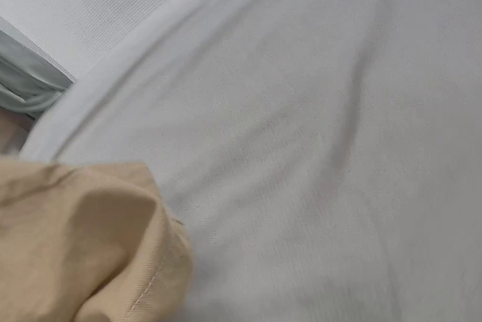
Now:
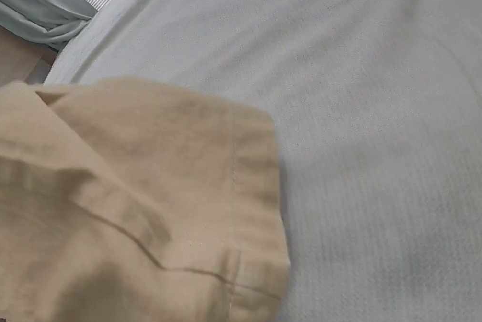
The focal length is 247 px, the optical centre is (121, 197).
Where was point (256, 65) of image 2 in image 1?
[204, 201]
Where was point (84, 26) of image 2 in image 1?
[59, 98]
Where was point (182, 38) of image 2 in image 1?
[146, 151]
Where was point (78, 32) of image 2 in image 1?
[54, 104]
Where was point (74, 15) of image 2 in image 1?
[50, 85]
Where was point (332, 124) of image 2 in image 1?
[257, 272]
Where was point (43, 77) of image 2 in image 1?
[19, 147]
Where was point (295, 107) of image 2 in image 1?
[231, 252]
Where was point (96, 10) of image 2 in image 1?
[70, 82]
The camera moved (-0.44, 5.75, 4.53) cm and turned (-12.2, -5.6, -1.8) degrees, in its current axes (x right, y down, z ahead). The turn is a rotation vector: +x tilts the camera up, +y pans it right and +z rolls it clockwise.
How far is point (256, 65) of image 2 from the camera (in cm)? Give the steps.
In image 1: (204, 201)
Lens distortion: too large to triangulate
Estimated depth ~ 15.1 cm
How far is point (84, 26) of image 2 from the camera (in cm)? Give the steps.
In image 1: (59, 98)
Lens distortion: too large to triangulate
Estimated depth ~ 107.6 cm
